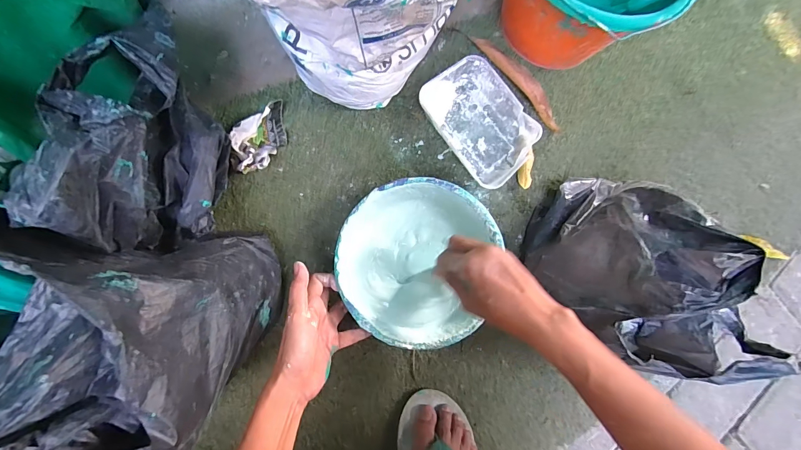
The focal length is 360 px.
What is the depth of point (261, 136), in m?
0.44
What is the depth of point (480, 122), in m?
0.49
